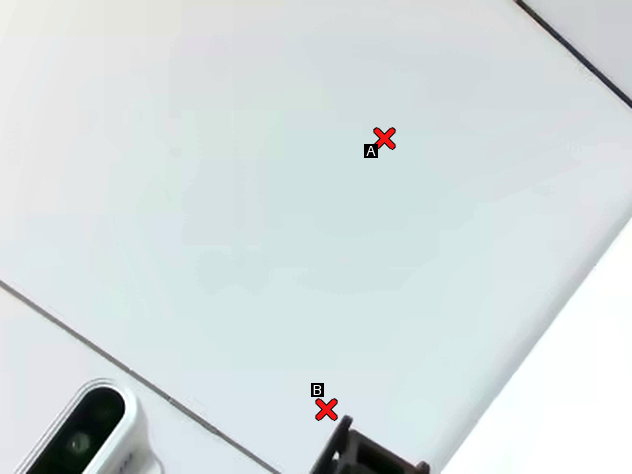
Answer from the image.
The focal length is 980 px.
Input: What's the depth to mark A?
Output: 0.744 m
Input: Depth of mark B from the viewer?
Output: 0.756 m
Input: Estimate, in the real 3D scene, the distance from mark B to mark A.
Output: 0.213 m
